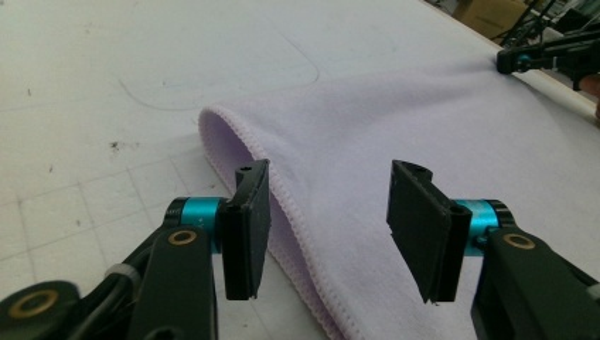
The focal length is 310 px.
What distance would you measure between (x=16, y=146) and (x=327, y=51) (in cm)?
23.1

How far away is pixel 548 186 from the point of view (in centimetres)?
22.7

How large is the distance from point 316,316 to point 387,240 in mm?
48

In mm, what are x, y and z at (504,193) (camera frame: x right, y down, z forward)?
(138, 16, 206)

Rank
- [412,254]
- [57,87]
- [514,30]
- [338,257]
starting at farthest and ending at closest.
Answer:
[514,30]
[57,87]
[338,257]
[412,254]

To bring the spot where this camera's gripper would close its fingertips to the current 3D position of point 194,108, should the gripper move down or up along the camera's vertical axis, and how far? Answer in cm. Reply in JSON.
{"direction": "up", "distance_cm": 4.4}

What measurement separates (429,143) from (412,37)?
210 millimetres

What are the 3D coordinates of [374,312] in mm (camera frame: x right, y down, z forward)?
(30, 59, 126)

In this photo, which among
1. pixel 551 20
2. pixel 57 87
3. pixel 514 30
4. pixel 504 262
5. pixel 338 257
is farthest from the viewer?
pixel 551 20

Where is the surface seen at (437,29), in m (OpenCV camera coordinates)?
(0.187, -0.192, 0.416)

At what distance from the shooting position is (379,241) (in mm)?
140

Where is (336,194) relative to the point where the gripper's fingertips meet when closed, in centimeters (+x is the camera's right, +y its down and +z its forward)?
(0.9, 0.5, 4.5)

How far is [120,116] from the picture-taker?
0.534 ft

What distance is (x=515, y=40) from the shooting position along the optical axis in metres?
2.38

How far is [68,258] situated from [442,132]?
231 mm

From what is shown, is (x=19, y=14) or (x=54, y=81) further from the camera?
(x=19, y=14)

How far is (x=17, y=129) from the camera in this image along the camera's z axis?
14.1 cm

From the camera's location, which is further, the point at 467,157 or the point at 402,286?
the point at 467,157

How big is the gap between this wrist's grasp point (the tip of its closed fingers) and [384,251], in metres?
0.05

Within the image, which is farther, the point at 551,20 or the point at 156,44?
the point at 551,20

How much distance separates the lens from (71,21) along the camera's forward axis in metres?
0.21

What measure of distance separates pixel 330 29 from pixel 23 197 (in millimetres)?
287

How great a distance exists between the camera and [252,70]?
22.6 centimetres

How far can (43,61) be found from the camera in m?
0.17

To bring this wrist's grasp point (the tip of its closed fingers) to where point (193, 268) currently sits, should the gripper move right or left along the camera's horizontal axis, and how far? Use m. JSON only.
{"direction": "left", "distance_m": 0.030}

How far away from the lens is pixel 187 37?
23.3 cm

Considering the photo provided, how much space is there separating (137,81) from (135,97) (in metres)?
0.01
